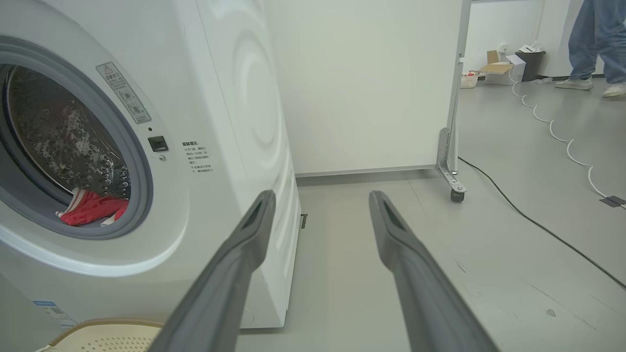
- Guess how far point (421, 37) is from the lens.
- 749 millimeters
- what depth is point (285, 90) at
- 846 millimeters
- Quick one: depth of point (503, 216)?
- 775 millimeters
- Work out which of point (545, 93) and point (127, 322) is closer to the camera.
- point (127, 322)
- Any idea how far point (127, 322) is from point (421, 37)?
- 1072 millimeters
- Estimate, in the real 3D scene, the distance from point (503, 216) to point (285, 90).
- 853 millimeters
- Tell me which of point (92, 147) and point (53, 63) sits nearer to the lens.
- point (53, 63)
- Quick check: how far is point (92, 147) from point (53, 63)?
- 450 millimeters
